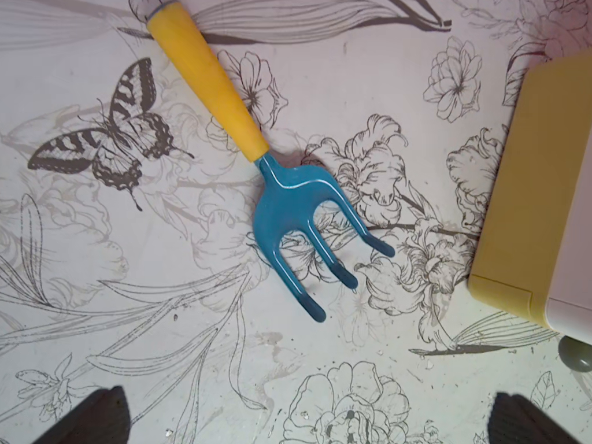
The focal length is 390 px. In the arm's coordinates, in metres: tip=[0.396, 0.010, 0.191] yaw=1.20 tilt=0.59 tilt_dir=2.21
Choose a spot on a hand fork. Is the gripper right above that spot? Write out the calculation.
Hand fork: at (300, 187)
Where the gripper would land: (223, 277)
Gap right in the image ≈ 0.051 m
Gap up in the image ≈ 0.059 m
Image right, in the arm's axes = (cos(yaw), sin(yaw)) = (cos(1.20), sin(1.20)) = (0.362, 0.932)
Image up, in the arm's axes = (-sin(yaw), cos(yaw)) = (-0.932, 0.362)
Move = gap right × image right + gap up × image up = 0.051 × (0.362, 0.932) + 0.059 × (-0.932, 0.362) = (-0.037, 0.069) m
Goal = tip + move = (0.396, 0.010) + (-0.037, 0.069) = (0.359, 0.079) m
Distance to move = √((-0.037)² + 0.069²) = 0.078 m
Lined up (within 0.02 m)? 0.078 ≥ 0.02, so no
